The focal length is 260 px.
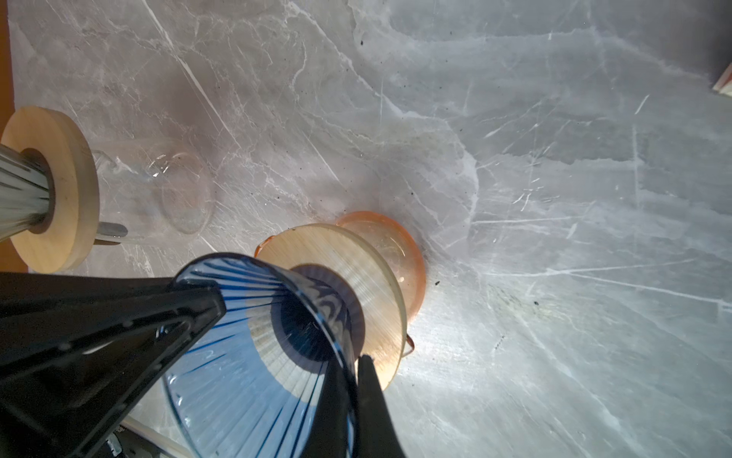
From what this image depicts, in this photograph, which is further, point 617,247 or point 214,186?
point 214,186

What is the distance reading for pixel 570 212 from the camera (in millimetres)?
181

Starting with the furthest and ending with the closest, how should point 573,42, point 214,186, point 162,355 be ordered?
point 214,186
point 573,42
point 162,355

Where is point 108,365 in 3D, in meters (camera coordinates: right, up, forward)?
(-0.105, -0.057, 0.108)

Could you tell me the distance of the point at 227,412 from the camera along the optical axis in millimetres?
124

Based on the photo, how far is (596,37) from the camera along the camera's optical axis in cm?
16.9

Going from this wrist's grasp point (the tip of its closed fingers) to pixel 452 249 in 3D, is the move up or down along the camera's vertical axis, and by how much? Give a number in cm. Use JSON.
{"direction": "up", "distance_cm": 2.9}

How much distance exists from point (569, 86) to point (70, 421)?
0.31 m

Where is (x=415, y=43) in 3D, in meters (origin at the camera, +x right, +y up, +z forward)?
(0.048, 0.135, 0.208)

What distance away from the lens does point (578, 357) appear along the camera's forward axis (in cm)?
18.7

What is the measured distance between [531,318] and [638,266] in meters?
0.07

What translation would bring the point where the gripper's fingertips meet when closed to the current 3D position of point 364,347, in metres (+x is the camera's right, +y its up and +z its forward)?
(0.005, -0.011, 0.039)

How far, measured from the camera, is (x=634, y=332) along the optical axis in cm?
17.4

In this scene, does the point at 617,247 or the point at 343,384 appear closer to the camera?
the point at 343,384

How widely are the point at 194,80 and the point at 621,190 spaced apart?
40.4cm

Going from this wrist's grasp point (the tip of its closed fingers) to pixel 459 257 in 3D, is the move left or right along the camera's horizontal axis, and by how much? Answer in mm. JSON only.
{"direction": "right", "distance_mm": 84}

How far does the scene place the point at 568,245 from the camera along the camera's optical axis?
18.3 cm

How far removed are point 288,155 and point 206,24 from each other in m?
0.17

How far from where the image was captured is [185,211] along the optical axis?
1.031 ft

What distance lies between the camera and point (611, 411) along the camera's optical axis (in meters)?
0.18

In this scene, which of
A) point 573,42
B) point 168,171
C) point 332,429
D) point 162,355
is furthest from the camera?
point 168,171

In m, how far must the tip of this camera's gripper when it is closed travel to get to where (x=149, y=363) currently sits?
0.08

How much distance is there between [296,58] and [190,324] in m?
0.23

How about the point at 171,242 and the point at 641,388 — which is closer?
the point at 641,388

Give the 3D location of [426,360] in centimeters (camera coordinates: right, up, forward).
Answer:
(6.0, -11.4, 22.5)

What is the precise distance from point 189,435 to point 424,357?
6.91 inches

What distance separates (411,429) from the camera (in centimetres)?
23.6
